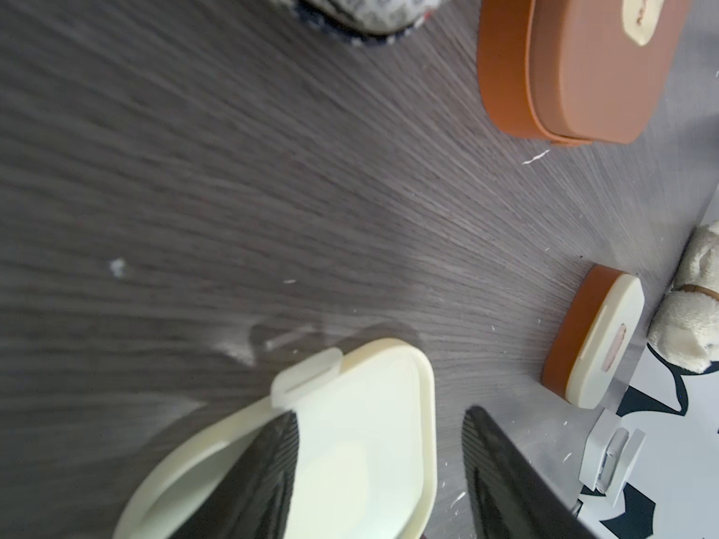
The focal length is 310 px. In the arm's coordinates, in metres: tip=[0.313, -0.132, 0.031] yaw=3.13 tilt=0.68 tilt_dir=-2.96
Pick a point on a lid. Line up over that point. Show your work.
Lid: pixel (361, 396)
Spot straight below the gripper: (342, 393)
Error right in the picture ≈ 0.008 m
Error up in the picture ≈ -0.006 m
Picture right, in the arm's axes = (cos(yaw), sin(yaw)) = (cos(3.13), sin(3.13)) = (-1.000, 0.012)
Picture up, in the arm's axes = (-sin(yaw), cos(yaw)) = (-0.012, -1.000)
Move = error right × picture right + error up × picture up = 0.008 × (-1.000, 0.012) + (-0.006) × (-0.012, -1.000) = (-0.008, 0.006) m
Goal = tip + move = (0.313, -0.132) + (-0.008, 0.006) = (0.305, -0.126) m
Distance to move = √((-0.008)² + 0.006²) = 0.010 m
Lined up to begin with (within 0.02 m)? 0.010 < 0.02, so yes
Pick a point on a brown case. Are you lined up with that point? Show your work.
Brown case: pixel (571, 60)
Spot straight below the gripper: (342, 393)
Error right in the picture ≈ 0.065 m
Error up in the picture ≈ 0.098 m
Picture right, in the arm's axes = (cos(yaw), sin(yaw)) = (cos(3.13), sin(3.13)) = (-1.000, 0.012)
Picture up, in the arm's axes = (-sin(yaw), cos(yaw)) = (-0.012, -1.000)
Move = error right × picture right + error up × picture up = 0.065 × (-1.000, 0.012) + 0.098 × (-0.012, -1.000) = (-0.066, -0.097) m
Goal = tip + move = (0.313, -0.132) + (-0.066, -0.097) = (0.247, -0.229) m
Distance to move = √((-0.066)² + (-0.097)²) = 0.117 m
Lined up (within 0.02 m)? 0.117 ≥ 0.02, so no
